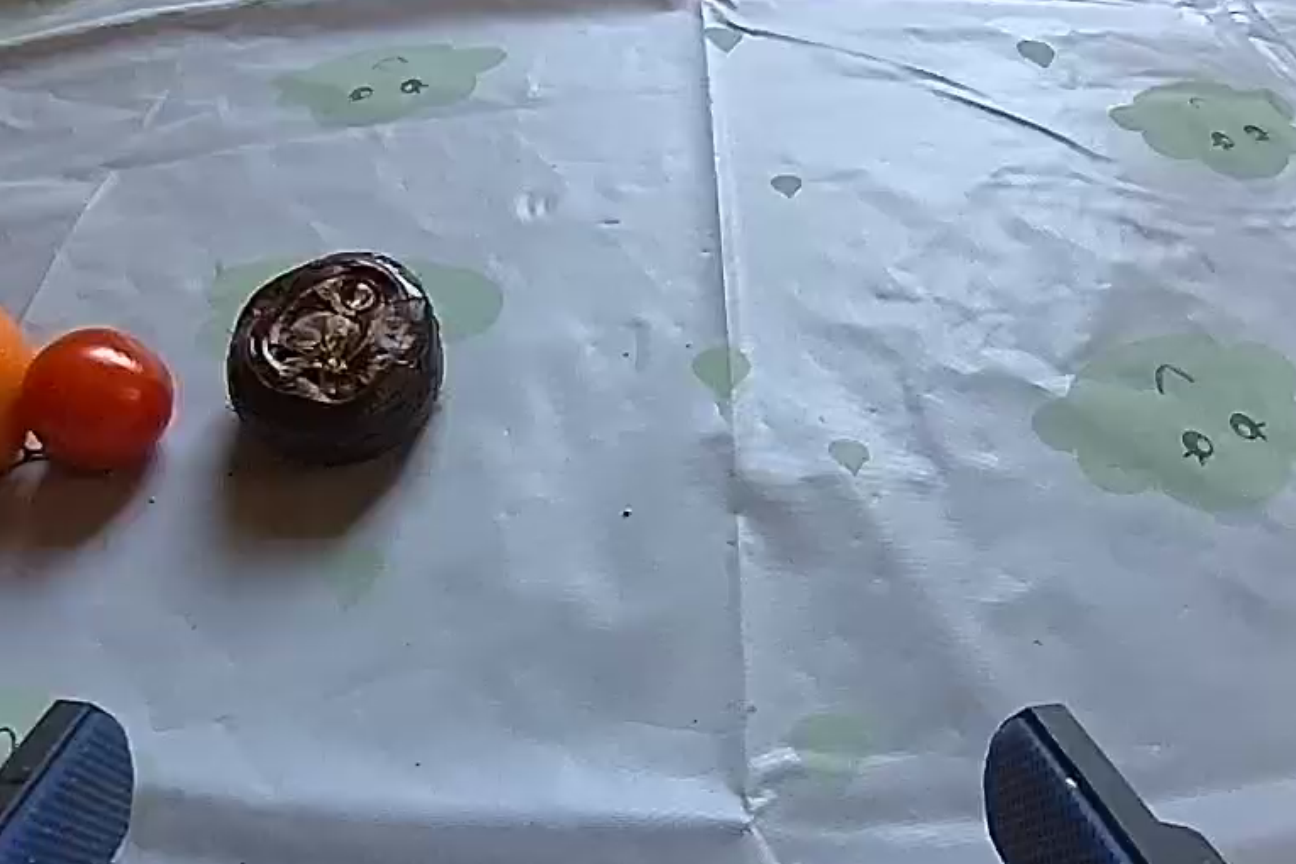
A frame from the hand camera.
Assuming the lens faces south, is the dark round fruit at [332, 365] east or west of the tomato at [99, 395]?
=> West.
Suppose the tomato at [99, 395] is to be moved into the dark round fruit at [332, 365]'s column of the photo. Is the needed shift toward the right?
=> Yes.
